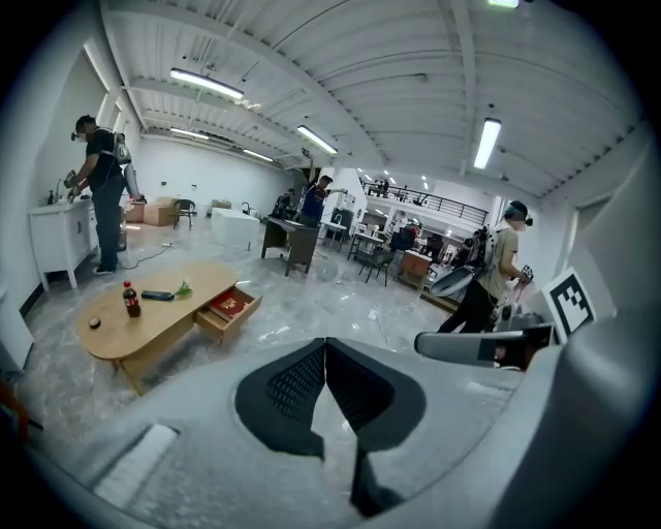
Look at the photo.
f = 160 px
Q1. how far away is point (x=362, y=155) from the camera in this shot
(Unit: feet) Just the number.
A1. 11.6

Q2. What depth does the camera see point (x=212, y=318) at, in feet? Just the number.
A2. 2.4

Q3. Distance of point (x=249, y=255) from the lens, in feet? Just the number.
A3. 8.5

